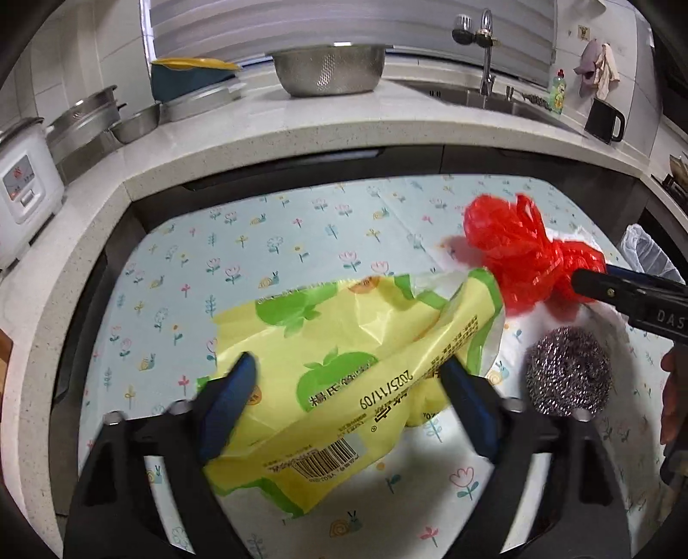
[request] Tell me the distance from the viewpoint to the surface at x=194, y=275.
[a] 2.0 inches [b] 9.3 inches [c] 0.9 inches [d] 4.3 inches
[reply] [b]
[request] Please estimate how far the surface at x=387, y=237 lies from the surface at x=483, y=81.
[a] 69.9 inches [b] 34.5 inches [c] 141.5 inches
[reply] [b]
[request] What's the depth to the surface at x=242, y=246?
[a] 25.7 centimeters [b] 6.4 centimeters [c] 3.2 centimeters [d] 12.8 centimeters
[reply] [a]
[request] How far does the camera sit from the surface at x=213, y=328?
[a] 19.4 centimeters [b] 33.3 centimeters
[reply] [a]
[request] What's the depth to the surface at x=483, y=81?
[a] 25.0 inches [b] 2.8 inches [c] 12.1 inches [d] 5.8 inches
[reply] [a]
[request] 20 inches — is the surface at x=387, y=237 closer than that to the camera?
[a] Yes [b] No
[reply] [a]
